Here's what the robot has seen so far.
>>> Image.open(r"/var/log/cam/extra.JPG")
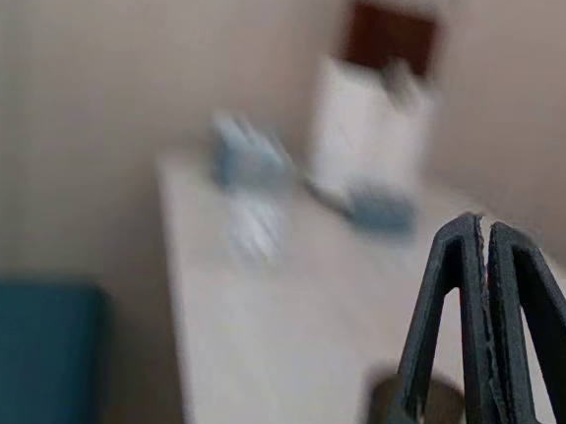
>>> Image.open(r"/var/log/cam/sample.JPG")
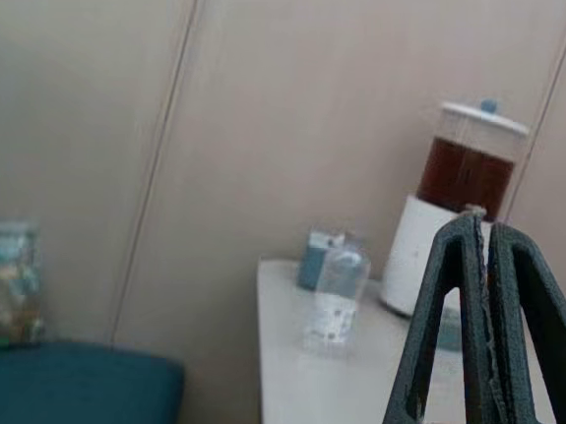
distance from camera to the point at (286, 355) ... 3.1 ft.
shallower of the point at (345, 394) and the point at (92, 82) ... The point at (345, 394).
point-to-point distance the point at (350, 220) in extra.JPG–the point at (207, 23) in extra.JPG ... 1.6 ft.
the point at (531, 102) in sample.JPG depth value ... 4.9 ft.
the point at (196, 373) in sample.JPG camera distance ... 5.3 ft.
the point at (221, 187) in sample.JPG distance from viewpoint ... 4.9 ft.
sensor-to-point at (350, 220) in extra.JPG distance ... 3.7 ft.
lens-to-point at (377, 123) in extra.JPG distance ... 3.8 ft.
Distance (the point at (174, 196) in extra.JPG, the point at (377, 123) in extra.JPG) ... 1.2 ft.
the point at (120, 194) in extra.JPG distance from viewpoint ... 4.7 ft.
